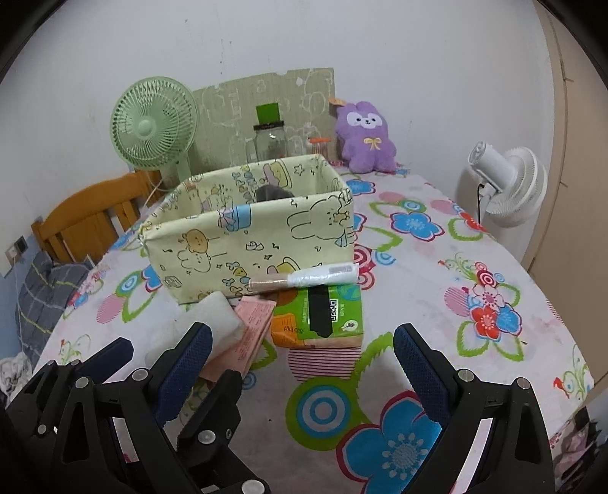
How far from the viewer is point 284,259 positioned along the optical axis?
0.678ft

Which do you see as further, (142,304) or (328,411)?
(142,304)

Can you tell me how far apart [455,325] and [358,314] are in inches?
3.76

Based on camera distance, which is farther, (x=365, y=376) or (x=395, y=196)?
(x=395, y=196)

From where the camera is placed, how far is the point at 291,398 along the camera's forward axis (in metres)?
0.146

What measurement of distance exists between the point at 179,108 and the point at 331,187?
0.372 meters

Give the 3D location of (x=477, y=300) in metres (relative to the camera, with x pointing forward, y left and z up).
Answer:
(0.185, -0.176, -0.040)

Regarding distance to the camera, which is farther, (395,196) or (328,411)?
(395,196)

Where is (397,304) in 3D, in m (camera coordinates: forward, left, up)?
(0.201, -0.088, -0.041)

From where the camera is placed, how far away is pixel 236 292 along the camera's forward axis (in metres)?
0.224

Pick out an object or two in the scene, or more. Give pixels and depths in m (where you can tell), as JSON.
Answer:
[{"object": "pink packet", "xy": [247, 334]}, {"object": "yellow cartoon-print fabric box", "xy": [250, 235], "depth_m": 0.188}, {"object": "green tissue pack", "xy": [323, 315], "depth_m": 0.178}, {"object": "floral tablecloth", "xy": [437, 304], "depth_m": 0.192}, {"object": "rolled tube", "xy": [304, 279], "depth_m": 0.193}]

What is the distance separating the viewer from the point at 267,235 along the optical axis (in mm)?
190

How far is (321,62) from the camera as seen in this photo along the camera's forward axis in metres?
0.455

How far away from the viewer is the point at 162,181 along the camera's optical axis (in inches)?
23.85

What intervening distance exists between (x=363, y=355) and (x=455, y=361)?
7.8cm

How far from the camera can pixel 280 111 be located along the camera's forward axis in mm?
540

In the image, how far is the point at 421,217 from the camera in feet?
1.055

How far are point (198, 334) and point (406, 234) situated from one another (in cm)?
27.6
